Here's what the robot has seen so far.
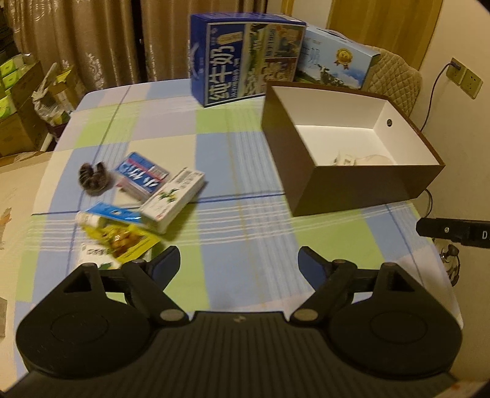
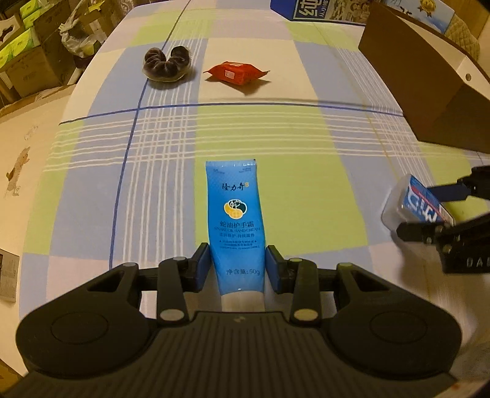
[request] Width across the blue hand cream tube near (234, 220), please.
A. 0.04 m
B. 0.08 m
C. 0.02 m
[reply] A
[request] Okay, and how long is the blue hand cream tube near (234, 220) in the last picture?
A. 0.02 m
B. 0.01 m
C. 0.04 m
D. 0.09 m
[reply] D
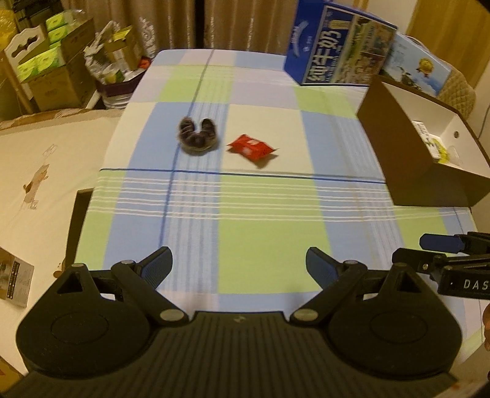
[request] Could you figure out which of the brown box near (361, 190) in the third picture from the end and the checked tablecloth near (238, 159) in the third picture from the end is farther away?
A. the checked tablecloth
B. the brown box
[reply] A
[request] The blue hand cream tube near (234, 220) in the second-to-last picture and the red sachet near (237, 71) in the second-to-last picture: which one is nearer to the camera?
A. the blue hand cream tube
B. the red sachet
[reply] A
